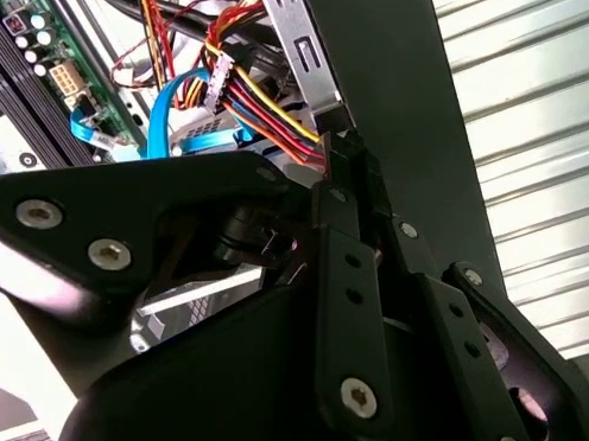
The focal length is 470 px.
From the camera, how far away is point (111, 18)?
298 mm

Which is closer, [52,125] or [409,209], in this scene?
[409,209]

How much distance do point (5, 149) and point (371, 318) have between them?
13.57 inches

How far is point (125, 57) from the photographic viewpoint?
30.9cm

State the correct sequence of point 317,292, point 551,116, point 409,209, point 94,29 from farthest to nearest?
1. point 551,116
2. point 94,29
3. point 409,209
4. point 317,292

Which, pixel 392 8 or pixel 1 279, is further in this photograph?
pixel 392 8

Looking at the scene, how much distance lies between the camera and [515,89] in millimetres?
327

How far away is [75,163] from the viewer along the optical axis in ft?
1.097

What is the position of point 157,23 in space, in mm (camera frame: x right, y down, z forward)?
(-69, -100, 233)

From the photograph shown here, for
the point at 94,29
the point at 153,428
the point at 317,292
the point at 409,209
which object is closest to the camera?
the point at 153,428

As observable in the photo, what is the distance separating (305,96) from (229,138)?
4.18 inches

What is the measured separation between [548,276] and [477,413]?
40.6 cm

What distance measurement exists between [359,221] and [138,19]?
0.665 feet

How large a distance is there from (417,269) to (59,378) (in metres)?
0.074

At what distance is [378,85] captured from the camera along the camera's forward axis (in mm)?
153

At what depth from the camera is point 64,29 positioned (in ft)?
0.962

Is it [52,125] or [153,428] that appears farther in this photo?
[52,125]

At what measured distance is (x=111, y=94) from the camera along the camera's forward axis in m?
0.319

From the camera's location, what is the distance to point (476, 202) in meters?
0.177

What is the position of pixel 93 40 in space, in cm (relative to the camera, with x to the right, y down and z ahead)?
(-13.1, -11.7, 30.4)

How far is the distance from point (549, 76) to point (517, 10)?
55 mm

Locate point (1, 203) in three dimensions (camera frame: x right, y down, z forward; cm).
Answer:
(-4.4, -0.3, 7.2)

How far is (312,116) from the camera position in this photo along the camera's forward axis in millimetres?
166
